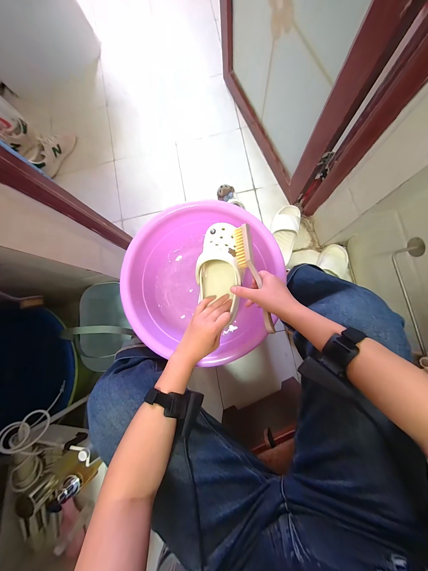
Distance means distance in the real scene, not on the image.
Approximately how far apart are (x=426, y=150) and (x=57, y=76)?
1.63 meters

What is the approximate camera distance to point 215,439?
0.40 meters

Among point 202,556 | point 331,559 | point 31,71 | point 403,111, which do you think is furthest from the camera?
point 31,71

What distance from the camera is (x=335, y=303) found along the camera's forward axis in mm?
352

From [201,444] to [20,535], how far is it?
515mm

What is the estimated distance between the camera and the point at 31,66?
994mm

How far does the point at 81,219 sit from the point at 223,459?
645 mm

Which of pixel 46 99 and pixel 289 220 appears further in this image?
pixel 46 99

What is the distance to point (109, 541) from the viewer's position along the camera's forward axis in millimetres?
234

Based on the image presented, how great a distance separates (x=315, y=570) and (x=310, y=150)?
2.777ft

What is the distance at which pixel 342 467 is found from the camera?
12.90 inches

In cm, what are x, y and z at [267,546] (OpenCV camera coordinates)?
(7.8, 37.8, 29.5)

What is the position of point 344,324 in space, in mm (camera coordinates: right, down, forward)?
(212, 63, 332)

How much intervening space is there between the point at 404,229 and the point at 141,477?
782mm

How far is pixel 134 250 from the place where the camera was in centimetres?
52.7

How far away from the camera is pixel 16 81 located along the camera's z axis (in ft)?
3.37

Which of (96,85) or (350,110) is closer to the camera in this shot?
(350,110)

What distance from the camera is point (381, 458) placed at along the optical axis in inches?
11.76

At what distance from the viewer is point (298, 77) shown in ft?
1.77

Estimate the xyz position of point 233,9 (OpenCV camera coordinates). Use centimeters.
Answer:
(6.4, -92.6, 68.3)

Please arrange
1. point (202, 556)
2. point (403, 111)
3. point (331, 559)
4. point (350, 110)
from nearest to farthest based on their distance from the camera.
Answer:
point (331, 559), point (202, 556), point (403, 111), point (350, 110)

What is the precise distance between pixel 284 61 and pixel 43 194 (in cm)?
71.7

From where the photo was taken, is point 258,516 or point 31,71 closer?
point 258,516
